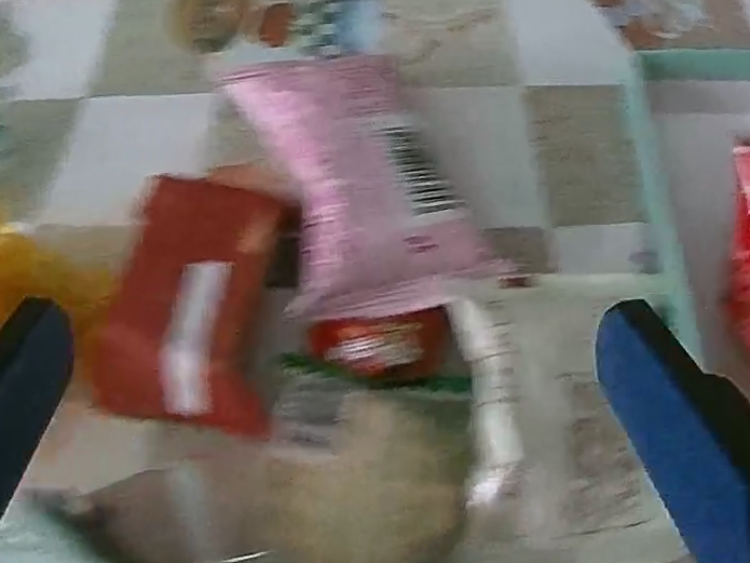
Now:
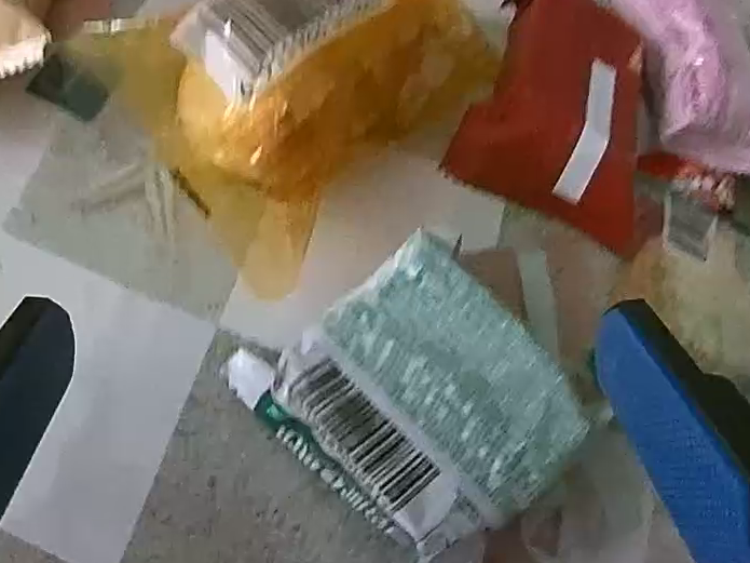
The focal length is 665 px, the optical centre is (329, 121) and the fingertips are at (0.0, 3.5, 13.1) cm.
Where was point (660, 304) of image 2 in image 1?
[269, 521]
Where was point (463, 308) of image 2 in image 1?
[52, 556]
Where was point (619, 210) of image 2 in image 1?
[245, 414]
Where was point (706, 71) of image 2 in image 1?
[328, 226]
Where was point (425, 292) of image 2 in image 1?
[21, 544]
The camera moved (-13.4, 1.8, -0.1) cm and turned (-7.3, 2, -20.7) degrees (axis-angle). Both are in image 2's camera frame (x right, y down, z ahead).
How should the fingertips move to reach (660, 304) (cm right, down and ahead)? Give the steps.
In image 1: (269, 521)
Lens distortion: too large to triangulate
Depth by eye ≈ 15.1 cm
Right of the camera ≈ 8.5 cm
Down from the camera ≈ 4.7 cm
From the fingertips = (right, down, depth) - fingertips = (8.5, 4.7, 15.1) - (0.0, 3.5, 13.1) = (8.5, 1.2, 2.0) cm
Is that point where the fingertips would close? no
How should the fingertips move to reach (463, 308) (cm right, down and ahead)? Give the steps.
In image 1: (52, 556)
Lens distortion: too large to triangulate
Depth by eye ≈ 13.7 cm
Right of the camera ≈ 2.9 cm
Down from the camera ≈ 4.0 cm
From the fingertips = (right, down, depth) - fingertips = (2.9, 4.0, 13.7) - (0.0, 3.5, 13.1) = (2.9, 0.5, 0.6) cm
Is that point where the fingertips would close? maybe
